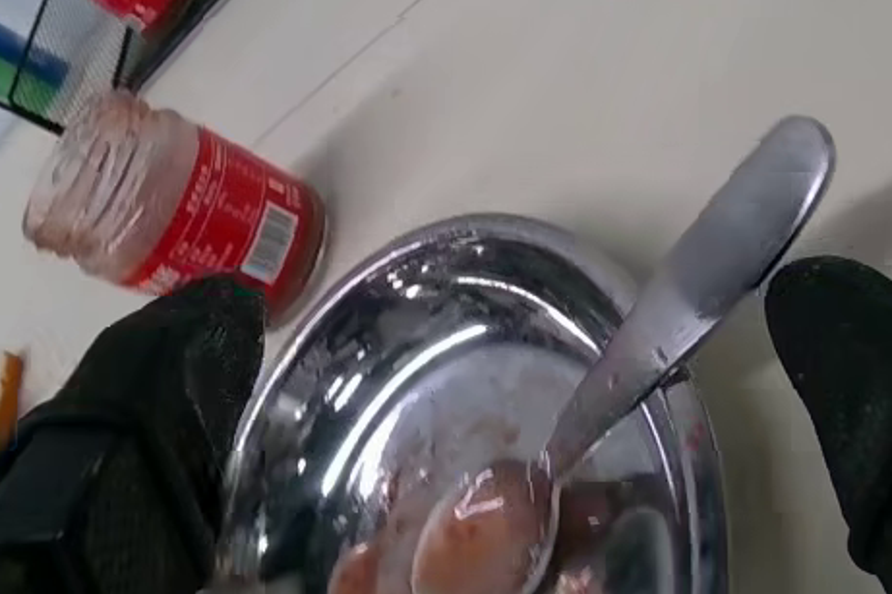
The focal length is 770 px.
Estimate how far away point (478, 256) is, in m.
0.175
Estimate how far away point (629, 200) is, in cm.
17.8
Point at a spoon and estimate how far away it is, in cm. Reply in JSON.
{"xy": [486, 534], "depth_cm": 16.2}
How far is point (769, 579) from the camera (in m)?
0.119
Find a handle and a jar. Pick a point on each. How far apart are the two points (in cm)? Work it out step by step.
Handle: at (745, 254), depth ≈ 9.4 cm
Jar: at (155, 204), depth ≈ 22.2 cm
Offset in the image plane ≈ 12.1 cm
Depth offset = 22.2 − 9.4 = 12.8 cm
Distance = √(offset in the image plane² + depth offset²) = √(12.1² + 12.8²) = 17.6 cm
